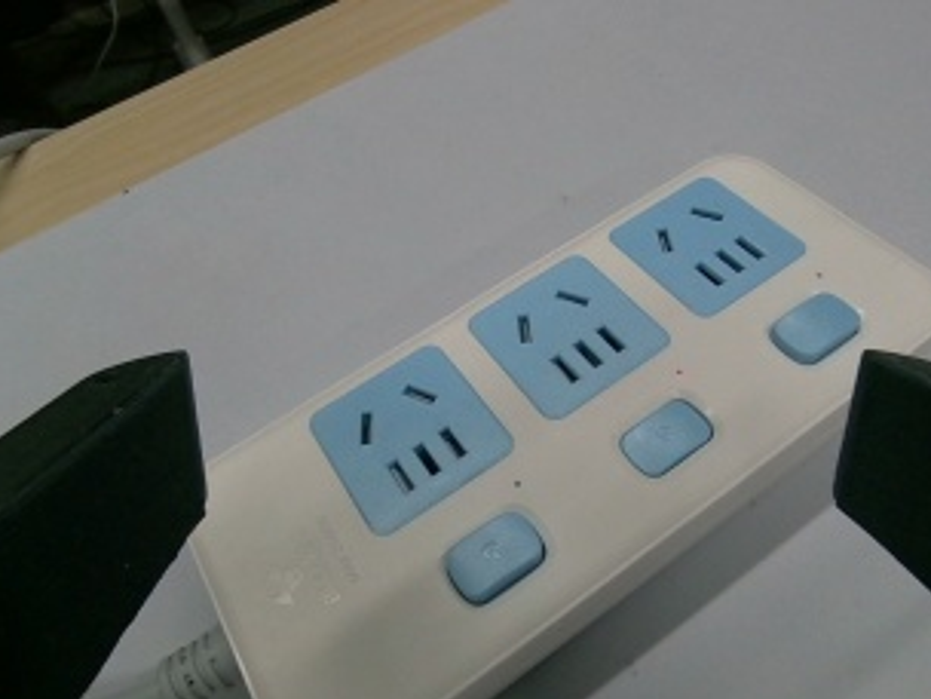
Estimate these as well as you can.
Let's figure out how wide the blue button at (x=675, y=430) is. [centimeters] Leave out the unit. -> 1.1
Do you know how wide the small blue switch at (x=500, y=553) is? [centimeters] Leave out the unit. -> 1.1
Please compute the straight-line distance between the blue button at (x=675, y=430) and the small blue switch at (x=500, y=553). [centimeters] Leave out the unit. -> 4.3
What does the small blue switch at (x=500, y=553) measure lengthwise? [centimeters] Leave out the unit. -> 1.8
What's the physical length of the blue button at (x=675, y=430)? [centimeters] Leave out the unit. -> 1.7
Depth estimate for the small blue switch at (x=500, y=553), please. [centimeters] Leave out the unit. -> 12.2
